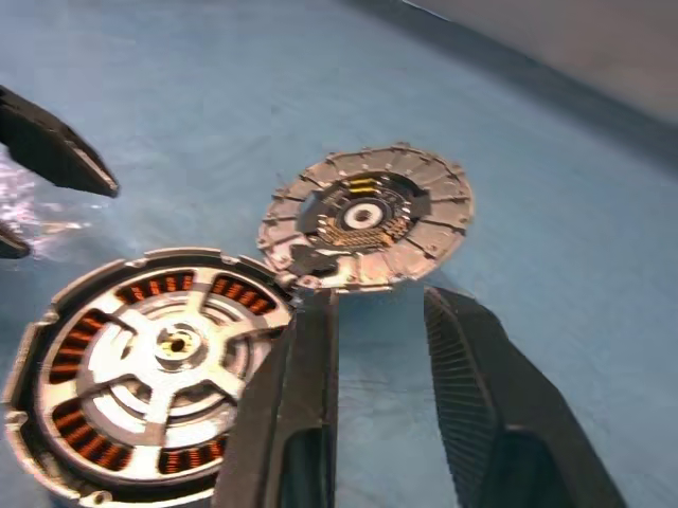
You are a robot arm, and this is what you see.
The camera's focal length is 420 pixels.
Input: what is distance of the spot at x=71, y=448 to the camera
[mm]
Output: 121 millimetres
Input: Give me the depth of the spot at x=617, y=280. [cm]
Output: 25.0 centimetres
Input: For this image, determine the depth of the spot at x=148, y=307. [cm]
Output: 15.6 centimetres
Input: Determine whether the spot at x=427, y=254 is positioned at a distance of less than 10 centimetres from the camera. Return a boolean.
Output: false
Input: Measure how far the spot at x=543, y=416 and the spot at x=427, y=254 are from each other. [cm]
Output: 10.1 centimetres
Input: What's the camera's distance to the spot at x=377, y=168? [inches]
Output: 7.9 inches
